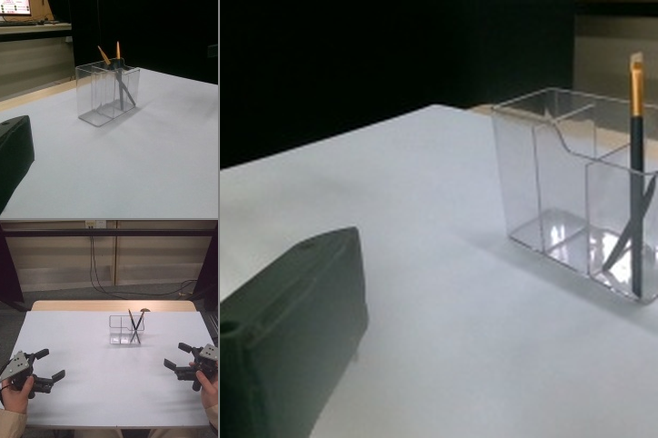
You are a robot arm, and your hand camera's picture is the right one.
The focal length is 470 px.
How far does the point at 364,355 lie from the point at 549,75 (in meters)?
1.311

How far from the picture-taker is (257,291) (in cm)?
7.0

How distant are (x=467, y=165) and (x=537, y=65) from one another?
3.674ft

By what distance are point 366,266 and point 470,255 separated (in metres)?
0.077

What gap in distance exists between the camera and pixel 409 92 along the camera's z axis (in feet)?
5.222

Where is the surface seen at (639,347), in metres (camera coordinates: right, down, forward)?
(0.107, 0.069, 0.234)

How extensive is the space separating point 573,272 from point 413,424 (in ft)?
0.463

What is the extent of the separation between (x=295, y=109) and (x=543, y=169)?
1232mm

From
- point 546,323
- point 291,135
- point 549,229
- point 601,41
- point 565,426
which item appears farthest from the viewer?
point 601,41

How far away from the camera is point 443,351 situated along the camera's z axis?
0.868 ft

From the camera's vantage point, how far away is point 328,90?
143.5 cm

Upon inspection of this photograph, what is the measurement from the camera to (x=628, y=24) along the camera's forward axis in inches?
58.63

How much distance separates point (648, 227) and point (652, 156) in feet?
0.194

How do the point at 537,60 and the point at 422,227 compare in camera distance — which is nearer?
the point at 422,227

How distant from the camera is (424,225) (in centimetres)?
39.6

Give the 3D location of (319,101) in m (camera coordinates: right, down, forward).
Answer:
(-0.337, -0.341, 1.429)

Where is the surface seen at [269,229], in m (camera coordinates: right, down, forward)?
(-0.143, 0.009, 0.437)

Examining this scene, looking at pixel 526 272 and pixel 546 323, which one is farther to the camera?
pixel 526 272

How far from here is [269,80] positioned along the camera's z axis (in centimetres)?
133.1

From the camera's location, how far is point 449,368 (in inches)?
9.92

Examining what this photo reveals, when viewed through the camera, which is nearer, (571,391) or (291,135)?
(571,391)

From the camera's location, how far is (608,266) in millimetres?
272

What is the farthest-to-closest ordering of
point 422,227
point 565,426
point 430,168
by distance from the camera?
point 430,168
point 422,227
point 565,426
